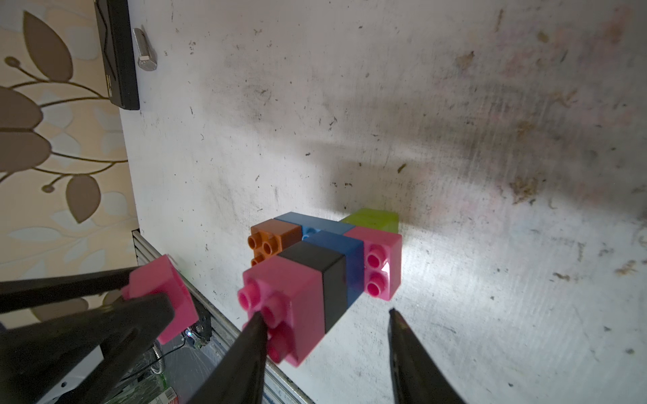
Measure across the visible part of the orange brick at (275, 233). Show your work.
Real span ≈ 3.7 cm
Edge pixels: (250, 247), (295, 224)
Span in the image = √((295 − 250)² + (247 − 224)²) = 51 px
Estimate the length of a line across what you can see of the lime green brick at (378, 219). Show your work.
Real span ≈ 3.6 cm
Edge pixels: (351, 214), (398, 223)
Span in the image = √((398 − 351)² + (223 − 214)²) = 48 px
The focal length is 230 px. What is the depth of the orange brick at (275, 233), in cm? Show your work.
Distance = focal length × real span / span in the image = 230 × 3.7 / 51 = 16.7 cm
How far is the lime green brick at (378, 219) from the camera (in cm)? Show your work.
Distance = focal length × real span / span in the image = 230 × 3.6 / 48 = 17.2 cm
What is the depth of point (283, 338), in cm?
9.7
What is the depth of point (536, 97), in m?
0.119
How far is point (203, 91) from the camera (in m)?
0.285
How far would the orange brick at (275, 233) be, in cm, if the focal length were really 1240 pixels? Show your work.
Distance = focal length × real span / span in the image = 1240 × 3.7 / 51 = 90.0 cm
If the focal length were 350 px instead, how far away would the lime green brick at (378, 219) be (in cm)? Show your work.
Distance = focal length × real span / span in the image = 350 × 3.6 / 48 = 26.2 cm
